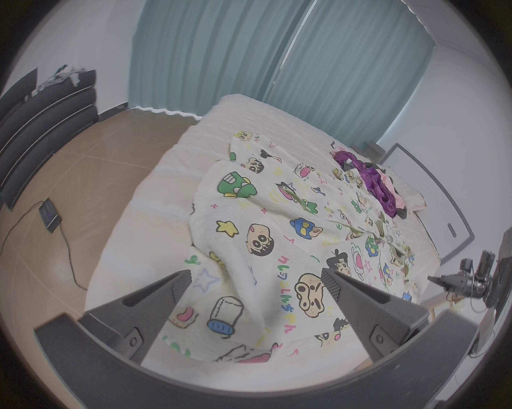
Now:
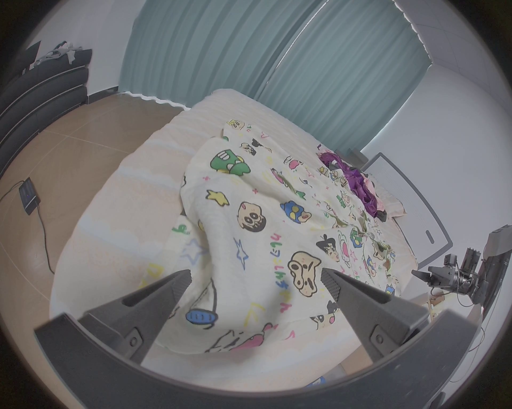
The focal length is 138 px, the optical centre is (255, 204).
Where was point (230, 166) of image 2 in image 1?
[236, 189]
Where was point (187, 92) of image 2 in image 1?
[196, 101]
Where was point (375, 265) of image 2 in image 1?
[391, 272]
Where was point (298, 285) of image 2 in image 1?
[303, 307]
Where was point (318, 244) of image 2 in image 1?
[328, 261]
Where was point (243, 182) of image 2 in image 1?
[250, 203]
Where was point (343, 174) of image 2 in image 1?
[359, 173]
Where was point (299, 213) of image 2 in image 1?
[310, 228]
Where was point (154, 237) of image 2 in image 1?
[170, 268]
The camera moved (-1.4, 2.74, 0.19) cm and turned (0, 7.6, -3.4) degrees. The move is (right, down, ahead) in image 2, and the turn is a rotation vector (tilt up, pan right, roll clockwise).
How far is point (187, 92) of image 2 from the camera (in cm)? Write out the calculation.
In image 1: (196, 101)
Lens distortion: too large to triangulate
Depth by eye ≈ 115.2 cm
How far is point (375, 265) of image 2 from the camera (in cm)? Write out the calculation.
In image 1: (391, 272)
Lens distortion: too large to triangulate
Depth by eye ≈ 23.5 cm
